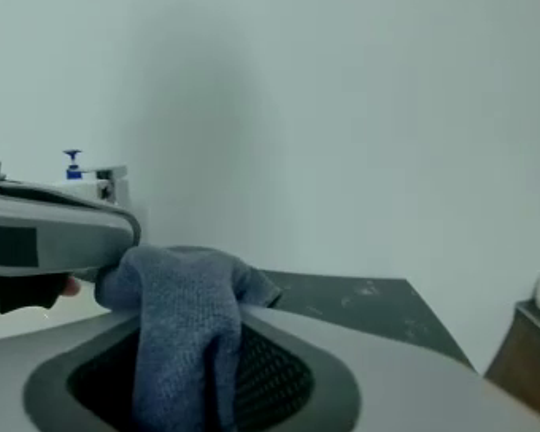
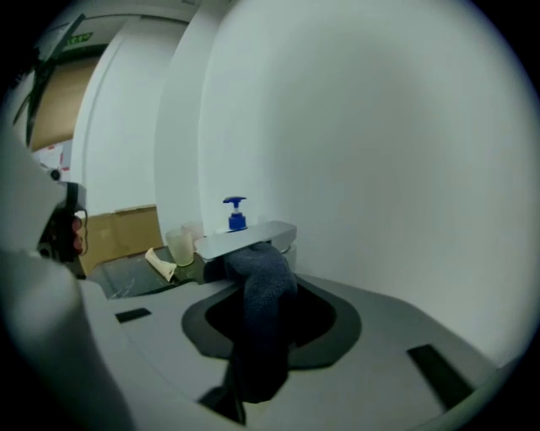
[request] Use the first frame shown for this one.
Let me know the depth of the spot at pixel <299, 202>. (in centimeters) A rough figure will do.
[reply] about 42 centimetres
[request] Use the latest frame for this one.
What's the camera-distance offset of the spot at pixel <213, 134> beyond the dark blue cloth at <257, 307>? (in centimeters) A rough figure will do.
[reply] about 32 centimetres
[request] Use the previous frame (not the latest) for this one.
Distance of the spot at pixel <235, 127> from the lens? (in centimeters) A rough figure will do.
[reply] about 38 centimetres
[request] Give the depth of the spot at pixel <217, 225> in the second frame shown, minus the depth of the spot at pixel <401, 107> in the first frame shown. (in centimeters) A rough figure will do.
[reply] 7 centimetres
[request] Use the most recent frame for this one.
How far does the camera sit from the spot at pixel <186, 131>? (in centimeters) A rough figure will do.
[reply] about 46 centimetres
